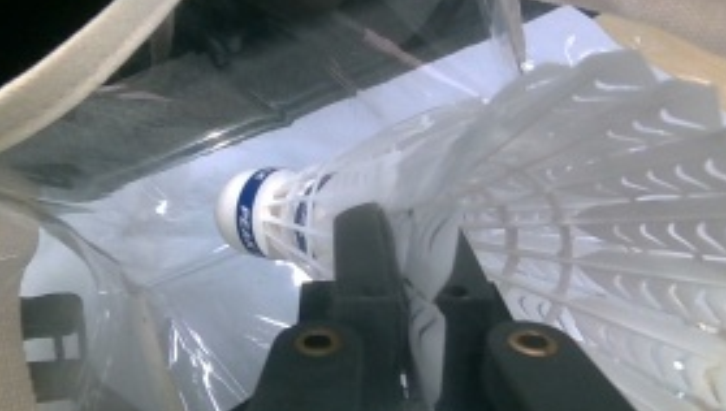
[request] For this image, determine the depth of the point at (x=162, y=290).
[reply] about 29.4cm
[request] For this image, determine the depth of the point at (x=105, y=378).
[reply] about 26.8cm
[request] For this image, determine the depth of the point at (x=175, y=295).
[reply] about 29.2cm
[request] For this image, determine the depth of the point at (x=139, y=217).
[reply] about 32.6cm
